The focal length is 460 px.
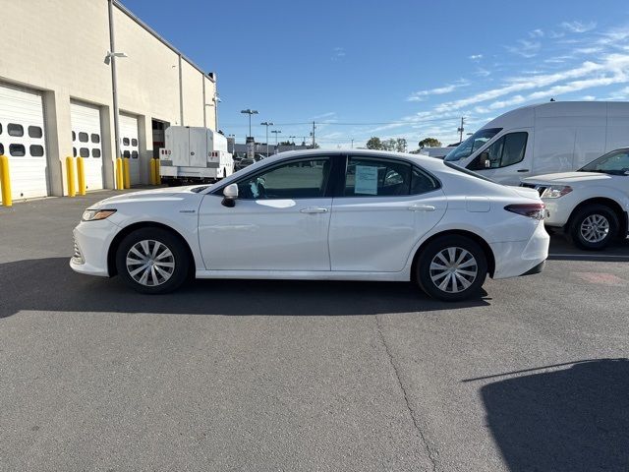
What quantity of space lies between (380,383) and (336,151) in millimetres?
2691

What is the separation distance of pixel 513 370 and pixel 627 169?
6353mm

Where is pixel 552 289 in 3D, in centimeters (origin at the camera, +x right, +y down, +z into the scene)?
(287, 64, 548)

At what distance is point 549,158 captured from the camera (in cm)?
972

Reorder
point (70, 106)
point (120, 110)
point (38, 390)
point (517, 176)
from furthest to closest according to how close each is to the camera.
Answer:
1. point (120, 110)
2. point (70, 106)
3. point (517, 176)
4. point (38, 390)

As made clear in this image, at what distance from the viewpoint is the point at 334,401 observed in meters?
2.93

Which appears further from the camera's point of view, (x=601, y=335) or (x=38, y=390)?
(x=601, y=335)

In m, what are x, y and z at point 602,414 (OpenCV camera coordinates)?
(1.80, 1.11, 2.83)

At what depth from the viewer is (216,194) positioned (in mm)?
4883

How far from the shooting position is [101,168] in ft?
62.7

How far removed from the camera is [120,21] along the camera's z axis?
65.1ft

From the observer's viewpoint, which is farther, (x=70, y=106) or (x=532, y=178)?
(x=70, y=106)

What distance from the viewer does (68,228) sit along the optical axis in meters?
9.27

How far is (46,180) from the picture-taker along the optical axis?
1555 centimetres

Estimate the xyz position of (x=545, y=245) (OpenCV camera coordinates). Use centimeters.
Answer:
(252, 10, 495)

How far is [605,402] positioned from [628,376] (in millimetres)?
531

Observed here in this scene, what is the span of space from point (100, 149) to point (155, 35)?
8512 mm

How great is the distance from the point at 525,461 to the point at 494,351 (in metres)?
1.38

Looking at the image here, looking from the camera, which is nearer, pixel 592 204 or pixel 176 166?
pixel 592 204

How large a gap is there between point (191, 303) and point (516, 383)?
10.3 feet

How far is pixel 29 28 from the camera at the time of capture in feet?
46.2

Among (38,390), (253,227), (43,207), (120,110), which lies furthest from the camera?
(120,110)

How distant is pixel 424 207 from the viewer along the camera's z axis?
15.5ft
